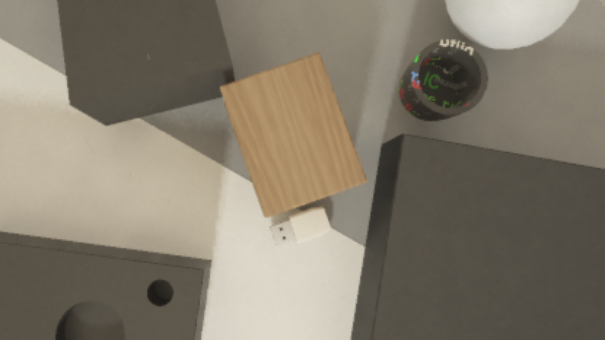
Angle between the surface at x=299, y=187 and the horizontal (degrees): 0
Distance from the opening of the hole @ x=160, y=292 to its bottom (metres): 0.020
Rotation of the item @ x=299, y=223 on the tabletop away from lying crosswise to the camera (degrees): 19
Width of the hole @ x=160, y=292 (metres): 0.013
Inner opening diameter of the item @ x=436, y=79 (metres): 0.033
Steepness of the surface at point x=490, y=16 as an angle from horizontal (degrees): 65
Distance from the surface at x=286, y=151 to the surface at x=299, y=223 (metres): 0.062
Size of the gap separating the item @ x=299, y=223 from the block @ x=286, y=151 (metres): 0.004
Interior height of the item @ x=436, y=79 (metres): 0.029
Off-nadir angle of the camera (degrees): 7
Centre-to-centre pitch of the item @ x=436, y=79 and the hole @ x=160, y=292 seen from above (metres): 0.185
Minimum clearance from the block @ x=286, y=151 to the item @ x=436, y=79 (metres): 0.047
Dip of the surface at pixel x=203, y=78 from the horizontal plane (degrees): 89
